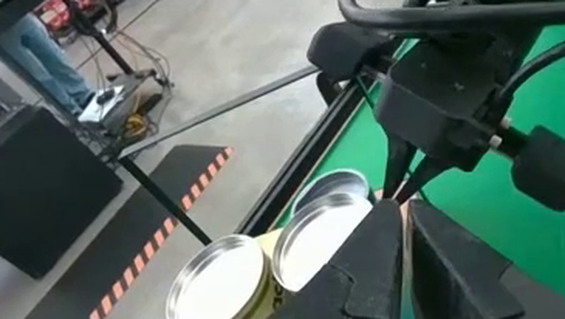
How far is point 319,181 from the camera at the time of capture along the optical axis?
39.1 centimetres

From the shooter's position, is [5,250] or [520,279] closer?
[520,279]

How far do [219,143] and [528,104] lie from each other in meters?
2.225

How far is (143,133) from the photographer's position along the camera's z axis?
10.187ft

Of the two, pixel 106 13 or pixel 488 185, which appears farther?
pixel 106 13

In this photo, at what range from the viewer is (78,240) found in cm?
262.1

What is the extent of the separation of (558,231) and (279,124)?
2101 millimetres

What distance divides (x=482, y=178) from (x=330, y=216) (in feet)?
0.667

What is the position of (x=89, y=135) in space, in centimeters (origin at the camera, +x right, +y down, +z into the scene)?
(-110.8, -14.5, 310.6)

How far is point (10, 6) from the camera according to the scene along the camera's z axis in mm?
2924

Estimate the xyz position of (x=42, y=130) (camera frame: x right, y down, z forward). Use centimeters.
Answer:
(-107.5, -13.5, 245.2)

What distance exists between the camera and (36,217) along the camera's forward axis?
2478mm

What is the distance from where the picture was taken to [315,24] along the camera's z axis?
300.0 centimetres

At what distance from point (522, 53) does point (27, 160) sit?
2.505m

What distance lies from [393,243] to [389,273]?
0.011 meters

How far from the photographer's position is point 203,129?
2831 mm

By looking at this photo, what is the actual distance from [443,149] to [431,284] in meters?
0.182

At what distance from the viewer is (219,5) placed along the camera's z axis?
416.0cm

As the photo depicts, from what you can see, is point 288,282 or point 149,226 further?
point 149,226

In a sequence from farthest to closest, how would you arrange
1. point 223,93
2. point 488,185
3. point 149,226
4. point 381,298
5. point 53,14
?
point 53,14
point 223,93
point 149,226
point 488,185
point 381,298

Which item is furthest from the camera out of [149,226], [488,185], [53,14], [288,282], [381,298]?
[53,14]

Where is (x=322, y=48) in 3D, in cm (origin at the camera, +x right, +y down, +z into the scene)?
(2.6, -7.1, 31.7)

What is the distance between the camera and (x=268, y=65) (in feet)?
9.634
